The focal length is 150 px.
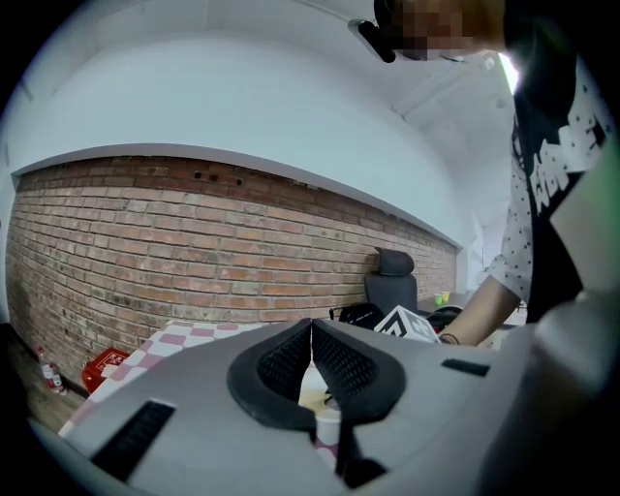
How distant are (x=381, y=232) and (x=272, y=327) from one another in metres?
1.054

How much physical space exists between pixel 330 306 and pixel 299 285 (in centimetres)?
21.9

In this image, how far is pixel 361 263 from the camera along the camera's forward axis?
0.867 metres

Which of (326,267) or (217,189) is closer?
(217,189)

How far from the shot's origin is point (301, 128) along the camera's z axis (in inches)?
24.47

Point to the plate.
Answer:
(317, 395)

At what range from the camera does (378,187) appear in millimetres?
811

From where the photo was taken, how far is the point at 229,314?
544mm

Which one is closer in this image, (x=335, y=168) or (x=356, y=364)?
(x=356, y=364)

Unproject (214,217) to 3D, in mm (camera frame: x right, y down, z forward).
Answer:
(-408, -129, 559)

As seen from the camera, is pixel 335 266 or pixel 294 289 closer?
pixel 294 289

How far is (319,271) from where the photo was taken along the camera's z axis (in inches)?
29.10

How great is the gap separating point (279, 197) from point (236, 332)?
2.055ft

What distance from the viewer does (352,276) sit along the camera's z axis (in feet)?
2.709

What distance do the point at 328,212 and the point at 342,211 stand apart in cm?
9.9

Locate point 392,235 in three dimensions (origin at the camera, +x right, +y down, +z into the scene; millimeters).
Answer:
(648, -90, 1040)

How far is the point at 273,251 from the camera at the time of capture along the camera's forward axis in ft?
2.143

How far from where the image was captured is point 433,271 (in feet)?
4.420
